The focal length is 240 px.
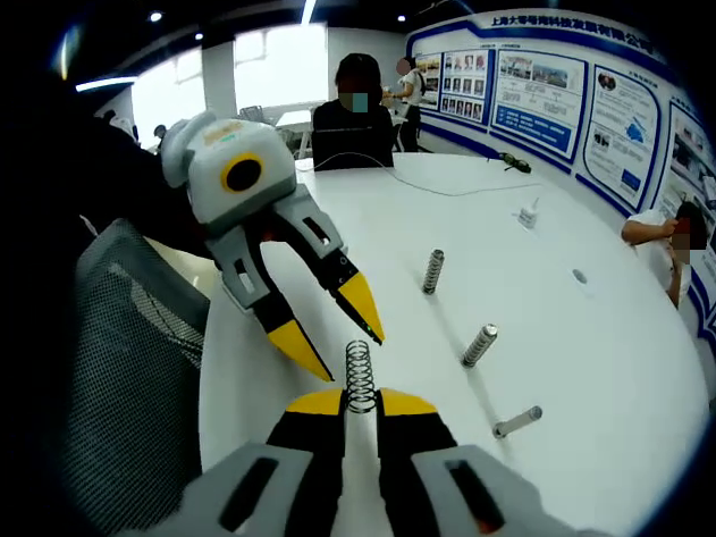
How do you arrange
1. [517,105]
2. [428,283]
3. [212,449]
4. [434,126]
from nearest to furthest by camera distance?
[212,449]
[428,283]
[517,105]
[434,126]

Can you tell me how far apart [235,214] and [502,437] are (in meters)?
0.28

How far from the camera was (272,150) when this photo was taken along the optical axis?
0.12m

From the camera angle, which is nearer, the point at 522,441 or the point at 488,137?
the point at 522,441

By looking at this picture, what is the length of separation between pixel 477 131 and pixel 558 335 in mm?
3059

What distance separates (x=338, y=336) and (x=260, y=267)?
115mm

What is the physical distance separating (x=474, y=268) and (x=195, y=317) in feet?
1.25

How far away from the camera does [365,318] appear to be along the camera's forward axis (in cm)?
15.0

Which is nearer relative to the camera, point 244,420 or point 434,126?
point 244,420

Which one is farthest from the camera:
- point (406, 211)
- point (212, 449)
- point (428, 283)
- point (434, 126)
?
point (434, 126)

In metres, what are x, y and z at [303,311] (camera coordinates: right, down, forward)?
(-0.060, 0.048, 0.257)

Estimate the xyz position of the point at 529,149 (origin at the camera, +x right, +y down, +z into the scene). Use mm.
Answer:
(1701, -1218, 1714)

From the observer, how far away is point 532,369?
0.622 ft

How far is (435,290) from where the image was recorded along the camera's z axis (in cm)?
28.2

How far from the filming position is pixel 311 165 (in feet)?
2.18

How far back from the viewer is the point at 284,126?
1.73 meters

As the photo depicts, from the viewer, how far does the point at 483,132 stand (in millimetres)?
2257

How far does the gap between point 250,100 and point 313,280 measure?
15.160ft

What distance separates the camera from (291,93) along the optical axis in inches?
131.04

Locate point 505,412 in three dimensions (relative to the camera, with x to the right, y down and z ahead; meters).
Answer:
(0.137, 0.133, 0.161)

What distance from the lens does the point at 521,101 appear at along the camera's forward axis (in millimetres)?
1539

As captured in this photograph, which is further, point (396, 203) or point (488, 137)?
point (488, 137)

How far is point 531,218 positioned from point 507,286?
0.728ft
